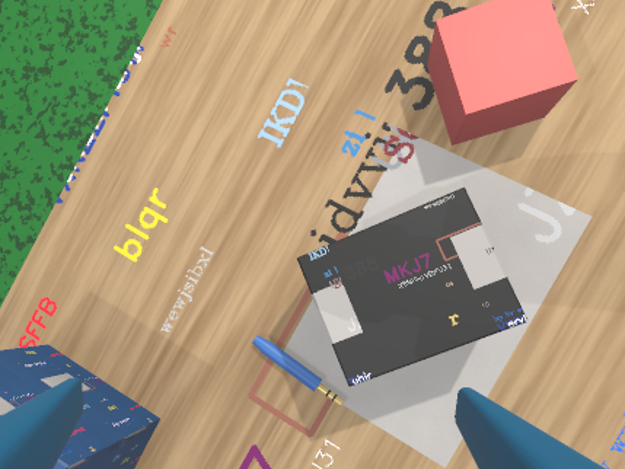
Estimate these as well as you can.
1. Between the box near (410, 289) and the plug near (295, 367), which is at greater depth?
plug
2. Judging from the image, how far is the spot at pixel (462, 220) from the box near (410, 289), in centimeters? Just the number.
3.0
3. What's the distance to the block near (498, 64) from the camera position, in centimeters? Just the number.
21.7
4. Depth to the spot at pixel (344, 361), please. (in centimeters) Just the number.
18.7
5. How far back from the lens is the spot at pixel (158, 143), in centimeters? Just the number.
27.6
